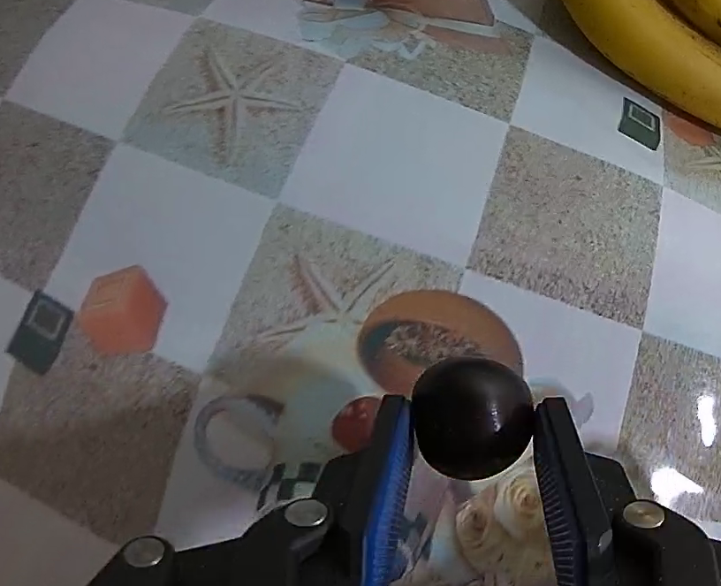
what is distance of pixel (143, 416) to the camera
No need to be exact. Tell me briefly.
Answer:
Somewhere near 16 centimetres.
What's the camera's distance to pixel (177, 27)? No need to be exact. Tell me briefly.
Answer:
20 centimetres.
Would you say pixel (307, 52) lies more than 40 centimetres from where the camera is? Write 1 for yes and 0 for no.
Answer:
0
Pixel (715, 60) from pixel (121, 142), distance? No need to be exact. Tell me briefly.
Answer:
About 24 centimetres apart.
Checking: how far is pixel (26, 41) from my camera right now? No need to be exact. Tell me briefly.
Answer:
I'd estimate 19 centimetres.
